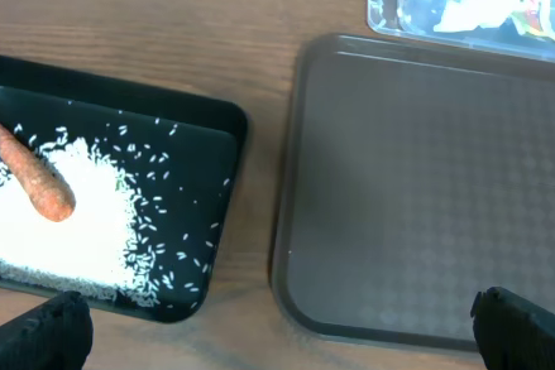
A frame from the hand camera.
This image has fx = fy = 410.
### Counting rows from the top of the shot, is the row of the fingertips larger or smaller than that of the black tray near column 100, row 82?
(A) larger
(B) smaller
A

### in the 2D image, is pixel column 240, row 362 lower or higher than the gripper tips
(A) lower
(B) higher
A

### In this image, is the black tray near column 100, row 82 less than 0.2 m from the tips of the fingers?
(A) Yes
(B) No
B

